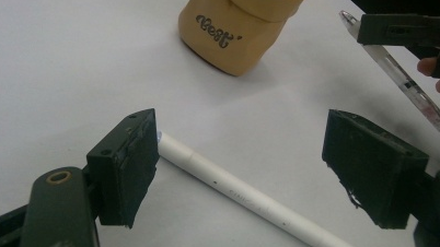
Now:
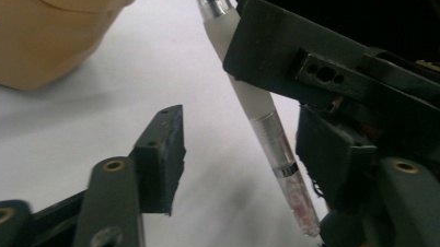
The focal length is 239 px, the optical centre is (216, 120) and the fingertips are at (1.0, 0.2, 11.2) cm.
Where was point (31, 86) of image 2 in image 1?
[242, 73]
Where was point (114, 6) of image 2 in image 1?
[288, 16]
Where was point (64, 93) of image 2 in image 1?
[254, 76]
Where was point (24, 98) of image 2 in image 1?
[237, 81]
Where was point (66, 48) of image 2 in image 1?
[265, 44]
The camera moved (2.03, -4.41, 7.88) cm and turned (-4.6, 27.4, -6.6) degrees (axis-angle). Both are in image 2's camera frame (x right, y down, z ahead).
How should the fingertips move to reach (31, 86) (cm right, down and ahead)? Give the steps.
Match in image 1: (242, 73)
Lens distortion: small
With the camera's turn undone = (242, 73) rotated by (4.6, -27.4, 6.6) degrees = (130, 45)
Disparity in x = 130 - 31 = 99 px
Pixels from centre = 130 - 216 = -86 px
Depth = (focal length × move right - pixels from centre × move ahead) / disparity = (239 × 2.03 - (-86) × 7.88) / 99 = (485.17 - (-677.68)) / 99 = 1162.85 / 99 = 11.7 cm
Right of the camera = (x - centre x) × depth / focal length = (31 - 216) × 11.7 / 239 = -9.1 cm
Down from the camera = (y - centre y) × depth / focal length = (86 - 120) × 11.7 / 239 = -1.7 cm
Offset = (right, down, depth) - fingertips = (-9.1, -1.7, 11.7) - (1.0, 0.2, 11.2) = (-10.1, -1.9, 0.5) cm
If I closed now, would that point be between the fingertips? no
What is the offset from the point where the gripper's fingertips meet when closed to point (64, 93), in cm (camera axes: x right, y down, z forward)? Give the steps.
Match in image 1: (254, 76)
Lens distortion: small
With the camera's turn undone = (254, 76) rotated by (4.6, -27.4, 6.6) degrees = (143, 52)
Disparity in x = 143 - 64 = 79 px
Pixels from centre = 143 - 216 = -73 px
Depth = (focal length × move right - pixels from centre × move ahead) / disparity = (239 × 2.03 - (-73) × 7.88) / 79 = (485.17 - (-575.24)) / 79 = 1060.41 / 79 = 13.4 cm
Right of the camera ≈ -8.7 cm
Down from the camera ≈ -1.5 cm
Offset = (right, down, depth) - fingertips = (-8.7, -1.5, 13.4) - (1.0, 0.2, 11.2) = (-9.7, -1.7, 2.2) cm
If I closed now, would that point be between the fingertips? no
